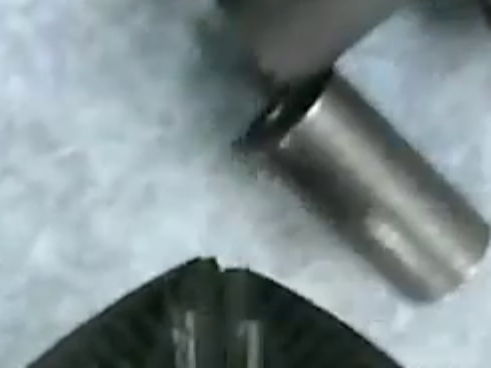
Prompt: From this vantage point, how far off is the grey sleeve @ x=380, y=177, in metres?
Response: The grey sleeve @ x=380, y=177 sits about 0.120 m away.

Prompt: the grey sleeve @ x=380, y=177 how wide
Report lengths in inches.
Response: I'd estimate 0.6 in.

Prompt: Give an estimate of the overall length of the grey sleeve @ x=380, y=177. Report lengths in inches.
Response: Estimated 1.4 in.

